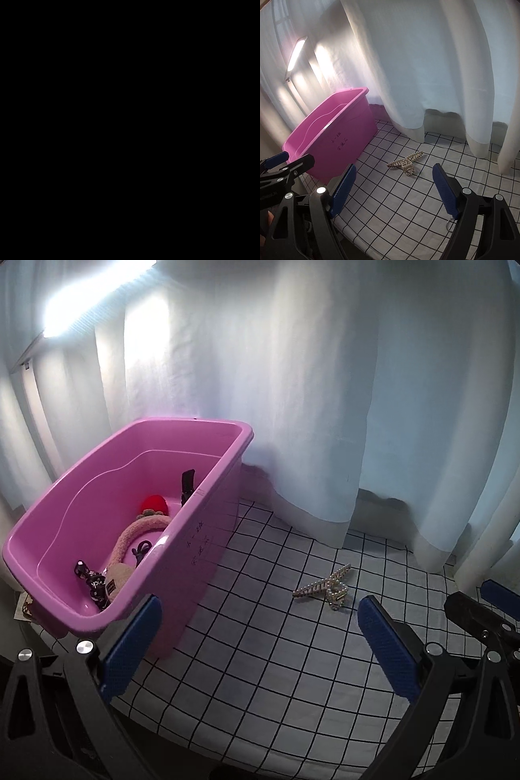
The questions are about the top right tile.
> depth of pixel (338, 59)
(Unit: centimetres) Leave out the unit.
38.2
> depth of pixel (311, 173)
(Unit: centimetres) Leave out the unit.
28.5
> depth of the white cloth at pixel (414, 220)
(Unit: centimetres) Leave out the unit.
23.3
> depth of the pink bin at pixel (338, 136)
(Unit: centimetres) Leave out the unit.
34.2
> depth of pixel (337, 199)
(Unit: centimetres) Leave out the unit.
6.7
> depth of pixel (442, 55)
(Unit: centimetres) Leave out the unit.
24.0
